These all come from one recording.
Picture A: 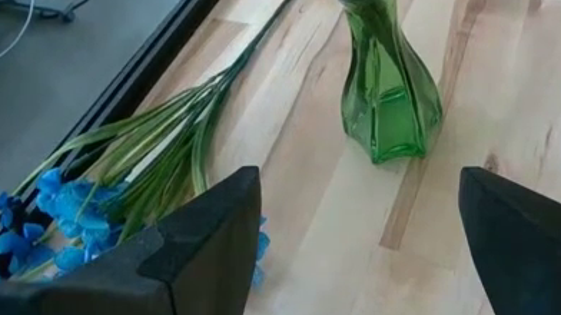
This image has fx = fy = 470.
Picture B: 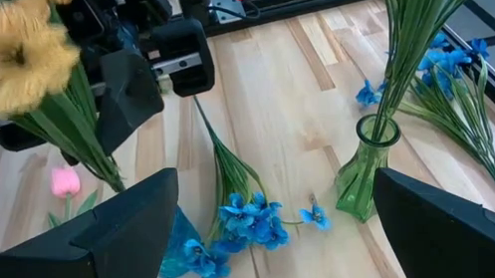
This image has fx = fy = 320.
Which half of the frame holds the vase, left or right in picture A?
Right.

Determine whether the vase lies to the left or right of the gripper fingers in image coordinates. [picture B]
Left.

